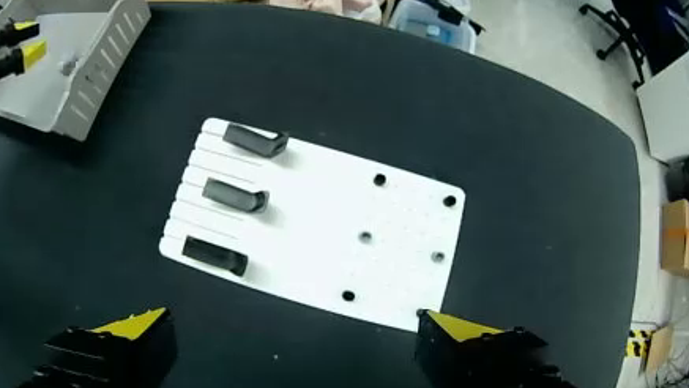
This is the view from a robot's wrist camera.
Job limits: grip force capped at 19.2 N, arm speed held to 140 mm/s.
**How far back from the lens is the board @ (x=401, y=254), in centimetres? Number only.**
32.1

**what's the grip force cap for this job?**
The grip force is capped at 19.2 N.

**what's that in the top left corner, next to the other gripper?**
grey slotted plastic bin

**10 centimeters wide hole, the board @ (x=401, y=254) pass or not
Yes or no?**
no

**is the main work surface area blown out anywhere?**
yes, the white plate looks overexposed

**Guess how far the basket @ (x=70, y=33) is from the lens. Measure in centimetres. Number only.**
42.0

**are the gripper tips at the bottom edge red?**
no, they're yellow and black

